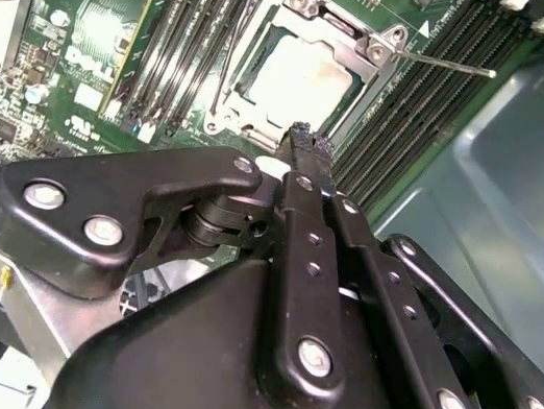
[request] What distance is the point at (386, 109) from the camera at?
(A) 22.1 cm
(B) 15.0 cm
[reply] A
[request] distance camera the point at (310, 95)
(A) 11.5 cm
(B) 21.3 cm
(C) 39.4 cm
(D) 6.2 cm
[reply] B
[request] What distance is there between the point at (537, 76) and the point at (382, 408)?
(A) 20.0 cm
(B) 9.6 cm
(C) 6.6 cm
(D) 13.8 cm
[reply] A
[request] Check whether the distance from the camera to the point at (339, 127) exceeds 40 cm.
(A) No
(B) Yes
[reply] A
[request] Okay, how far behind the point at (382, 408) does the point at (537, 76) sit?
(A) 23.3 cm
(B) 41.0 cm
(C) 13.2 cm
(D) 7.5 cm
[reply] C
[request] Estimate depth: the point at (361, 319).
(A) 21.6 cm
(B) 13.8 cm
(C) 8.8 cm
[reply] C
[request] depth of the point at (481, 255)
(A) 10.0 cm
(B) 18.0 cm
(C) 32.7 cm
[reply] B
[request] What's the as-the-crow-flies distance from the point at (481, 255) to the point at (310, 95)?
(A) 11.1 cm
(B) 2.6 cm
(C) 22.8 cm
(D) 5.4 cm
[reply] A
